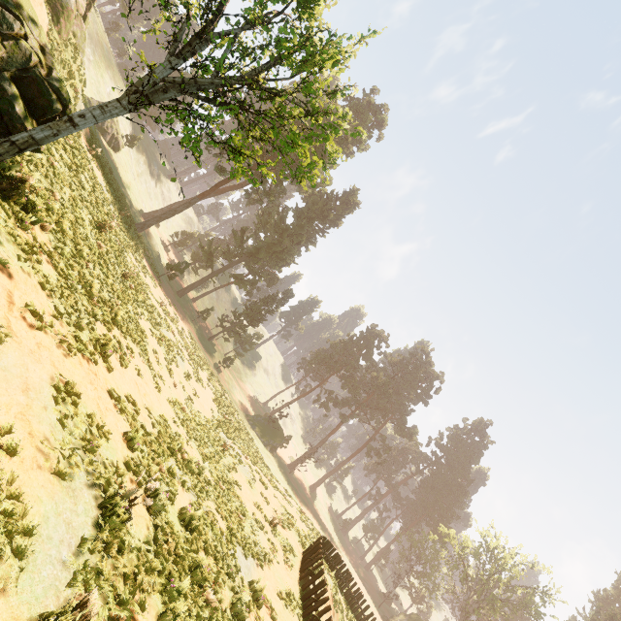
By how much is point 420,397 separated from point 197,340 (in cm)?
4728

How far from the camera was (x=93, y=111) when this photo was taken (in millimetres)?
7129

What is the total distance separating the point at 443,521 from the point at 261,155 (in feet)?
246

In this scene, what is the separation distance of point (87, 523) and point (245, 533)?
10072mm

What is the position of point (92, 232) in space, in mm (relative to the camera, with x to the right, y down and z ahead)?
(-10260, -3679, 14625)

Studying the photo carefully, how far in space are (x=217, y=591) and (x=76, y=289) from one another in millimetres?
9267

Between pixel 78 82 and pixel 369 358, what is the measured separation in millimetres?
53858

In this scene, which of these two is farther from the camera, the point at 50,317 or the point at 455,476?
the point at 455,476

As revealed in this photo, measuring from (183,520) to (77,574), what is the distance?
438 centimetres

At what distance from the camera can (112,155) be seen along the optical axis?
37562 mm

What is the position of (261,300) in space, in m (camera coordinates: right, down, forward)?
(-8.28, -1.72, 52.47)

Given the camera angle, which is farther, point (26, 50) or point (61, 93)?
point (61, 93)

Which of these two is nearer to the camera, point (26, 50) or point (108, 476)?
point (108, 476)

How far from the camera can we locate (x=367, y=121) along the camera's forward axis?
4766 centimetres

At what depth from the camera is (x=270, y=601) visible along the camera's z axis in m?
11.0

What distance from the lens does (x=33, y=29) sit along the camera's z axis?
7891 mm

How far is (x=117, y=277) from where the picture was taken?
16.0m

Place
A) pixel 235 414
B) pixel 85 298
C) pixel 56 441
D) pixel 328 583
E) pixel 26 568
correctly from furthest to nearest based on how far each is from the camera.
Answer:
pixel 235 414
pixel 328 583
pixel 85 298
pixel 56 441
pixel 26 568

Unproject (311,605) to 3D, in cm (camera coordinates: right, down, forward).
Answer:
(6, 1244, 1307)

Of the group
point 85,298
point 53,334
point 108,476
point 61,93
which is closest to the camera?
point 108,476

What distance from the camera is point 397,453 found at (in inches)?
2936

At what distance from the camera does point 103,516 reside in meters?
5.38

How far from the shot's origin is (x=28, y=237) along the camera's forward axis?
8.09 m
